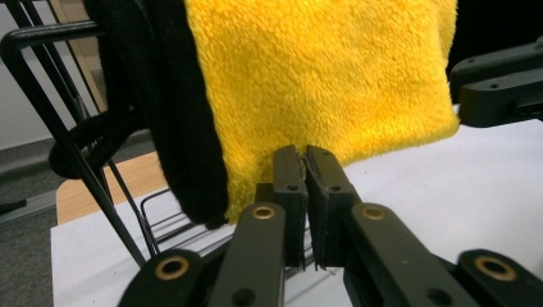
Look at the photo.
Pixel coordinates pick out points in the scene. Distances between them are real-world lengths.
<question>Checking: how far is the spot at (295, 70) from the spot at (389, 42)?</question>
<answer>4.8 cm.</answer>
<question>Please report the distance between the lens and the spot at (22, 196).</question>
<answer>107.5 cm.</answer>
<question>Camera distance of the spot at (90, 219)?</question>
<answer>33.1 cm.</answer>
